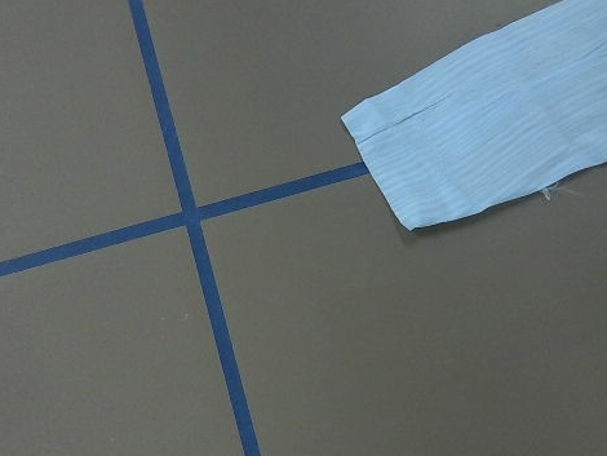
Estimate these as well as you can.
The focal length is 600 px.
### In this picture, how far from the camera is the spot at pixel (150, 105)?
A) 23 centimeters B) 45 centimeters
B) 45 centimeters

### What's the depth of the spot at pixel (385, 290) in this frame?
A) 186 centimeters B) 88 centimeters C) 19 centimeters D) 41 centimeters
D) 41 centimeters

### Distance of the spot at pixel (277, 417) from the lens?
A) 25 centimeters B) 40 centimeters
B) 40 centimeters

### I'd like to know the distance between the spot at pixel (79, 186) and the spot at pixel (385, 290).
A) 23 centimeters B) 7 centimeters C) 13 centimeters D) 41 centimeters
A) 23 centimeters

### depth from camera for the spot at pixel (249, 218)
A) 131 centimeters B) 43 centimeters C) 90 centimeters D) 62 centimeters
B) 43 centimeters

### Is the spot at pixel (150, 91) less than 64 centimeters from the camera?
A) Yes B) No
A) Yes

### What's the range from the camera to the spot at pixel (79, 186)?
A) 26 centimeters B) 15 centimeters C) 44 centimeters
C) 44 centimeters

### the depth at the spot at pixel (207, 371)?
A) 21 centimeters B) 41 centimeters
B) 41 centimeters

